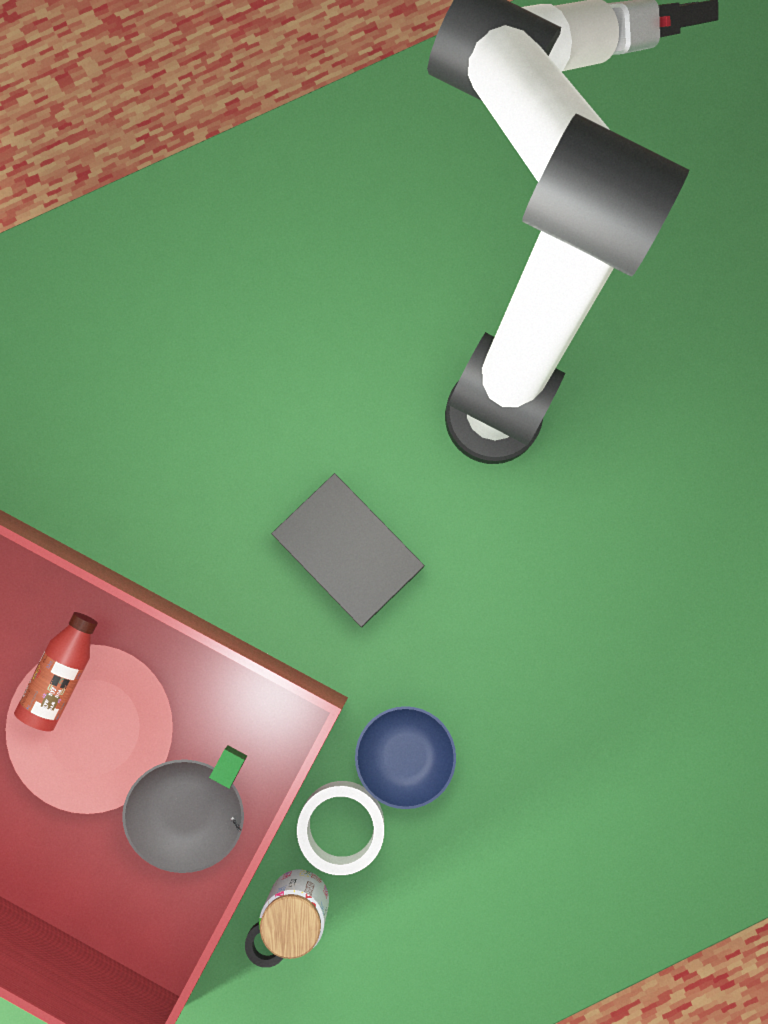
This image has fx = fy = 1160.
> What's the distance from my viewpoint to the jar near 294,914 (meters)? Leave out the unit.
1.23
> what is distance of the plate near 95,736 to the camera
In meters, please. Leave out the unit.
1.37
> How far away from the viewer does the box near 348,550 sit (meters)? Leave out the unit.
1.35
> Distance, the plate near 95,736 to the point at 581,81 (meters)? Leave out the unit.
1.00
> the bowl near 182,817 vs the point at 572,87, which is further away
bowl near 182,817
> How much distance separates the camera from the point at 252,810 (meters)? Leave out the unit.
1.37
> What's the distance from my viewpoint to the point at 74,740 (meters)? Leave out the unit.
1.37
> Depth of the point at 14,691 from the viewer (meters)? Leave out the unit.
1.38
